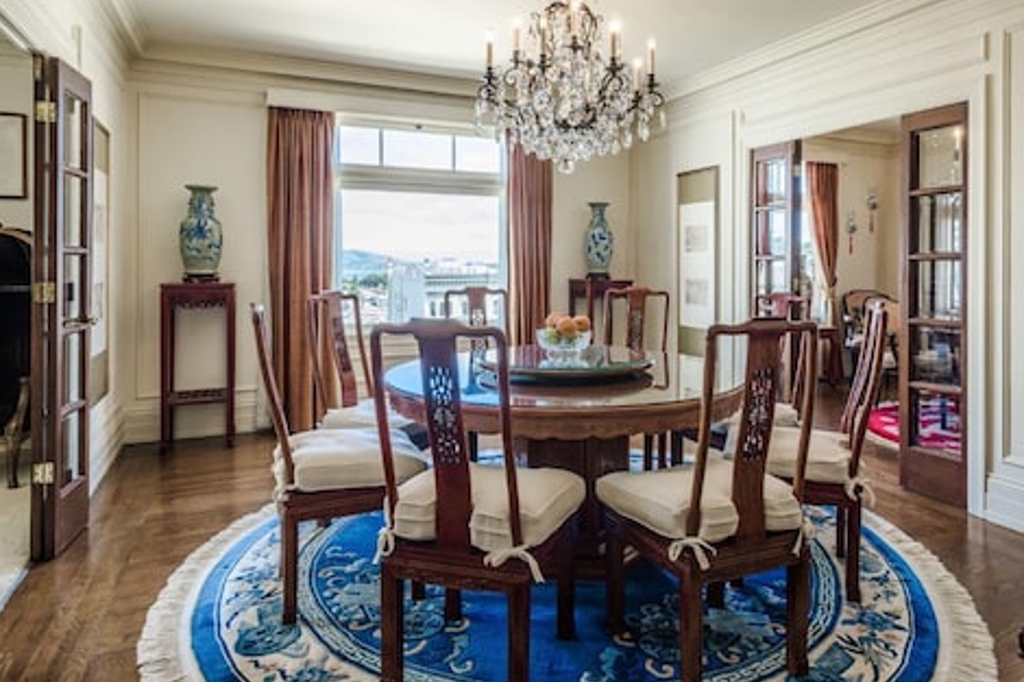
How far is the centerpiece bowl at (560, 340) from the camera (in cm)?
325.2
